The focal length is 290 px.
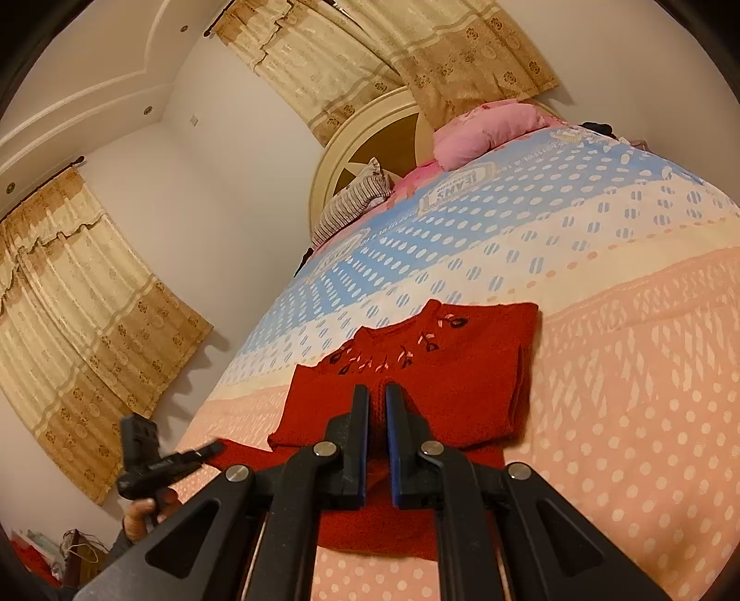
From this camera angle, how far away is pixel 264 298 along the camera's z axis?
2.283 m

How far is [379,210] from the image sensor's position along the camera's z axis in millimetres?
1355

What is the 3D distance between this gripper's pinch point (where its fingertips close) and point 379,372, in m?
0.267

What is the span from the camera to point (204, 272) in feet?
6.246

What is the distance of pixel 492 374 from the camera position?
0.245 metres

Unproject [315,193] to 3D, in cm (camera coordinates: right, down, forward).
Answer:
(-41.5, -90.3, 189.0)

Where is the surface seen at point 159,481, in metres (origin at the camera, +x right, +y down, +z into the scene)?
(-0.285, 0.217, 0.250)

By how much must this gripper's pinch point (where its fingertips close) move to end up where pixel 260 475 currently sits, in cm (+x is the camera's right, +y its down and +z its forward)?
(-3.6, 1.3, -5.5)

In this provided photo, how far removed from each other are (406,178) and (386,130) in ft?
1.139

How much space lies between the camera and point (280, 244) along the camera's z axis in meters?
2.370

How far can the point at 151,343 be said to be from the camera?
1417 mm

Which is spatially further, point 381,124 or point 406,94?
point 381,124

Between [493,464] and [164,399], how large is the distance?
6.415ft

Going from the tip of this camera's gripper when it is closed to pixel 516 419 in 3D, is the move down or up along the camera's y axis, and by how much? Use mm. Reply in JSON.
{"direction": "down", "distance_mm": 50}

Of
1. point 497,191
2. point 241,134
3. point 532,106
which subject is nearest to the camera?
point 497,191

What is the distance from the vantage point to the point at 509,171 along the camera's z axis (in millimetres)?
669

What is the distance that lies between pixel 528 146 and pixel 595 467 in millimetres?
988

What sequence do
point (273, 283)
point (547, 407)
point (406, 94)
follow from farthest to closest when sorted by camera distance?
point (273, 283), point (406, 94), point (547, 407)

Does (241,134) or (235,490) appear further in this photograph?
(241,134)

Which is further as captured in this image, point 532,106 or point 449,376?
point 532,106

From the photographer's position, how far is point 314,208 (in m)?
1.984

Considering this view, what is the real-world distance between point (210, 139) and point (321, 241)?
1.506 meters

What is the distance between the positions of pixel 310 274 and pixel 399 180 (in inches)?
34.15

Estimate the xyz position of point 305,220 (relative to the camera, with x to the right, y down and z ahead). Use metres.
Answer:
(-0.538, -0.780, 2.128)

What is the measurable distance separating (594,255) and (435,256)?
341mm

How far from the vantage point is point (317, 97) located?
1392 millimetres

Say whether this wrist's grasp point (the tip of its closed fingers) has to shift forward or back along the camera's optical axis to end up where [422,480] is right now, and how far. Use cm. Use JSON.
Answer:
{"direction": "back", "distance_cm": 5.7}
